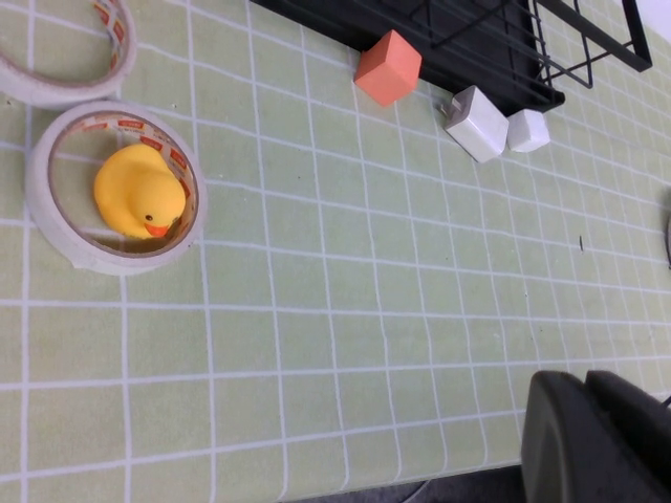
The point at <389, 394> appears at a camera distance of 450 millimeters.
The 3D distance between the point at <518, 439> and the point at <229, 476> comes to 279 millimeters.
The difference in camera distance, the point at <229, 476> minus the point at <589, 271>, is -339 millimeters.
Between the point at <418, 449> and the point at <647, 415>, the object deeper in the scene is the point at <418, 449>.
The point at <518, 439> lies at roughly 532 millimeters from the camera.
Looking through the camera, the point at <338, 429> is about 412 millimeters away.
